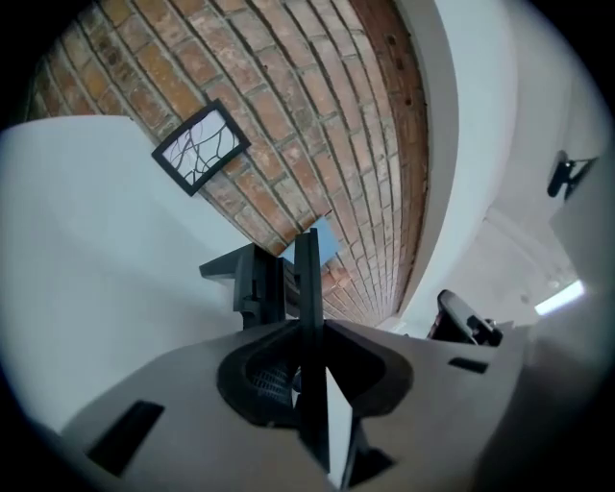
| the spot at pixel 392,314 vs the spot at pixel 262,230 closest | the spot at pixel 262,230 |
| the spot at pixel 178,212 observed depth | 18.6 cm |
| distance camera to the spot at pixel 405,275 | 111.5 cm |
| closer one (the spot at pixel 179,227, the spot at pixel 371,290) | the spot at pixel 179,227 |
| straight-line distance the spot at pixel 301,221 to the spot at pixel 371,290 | 85.3 cm |
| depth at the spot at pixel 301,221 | 40.7 cm |
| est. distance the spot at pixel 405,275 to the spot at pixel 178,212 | 143.6 cm |
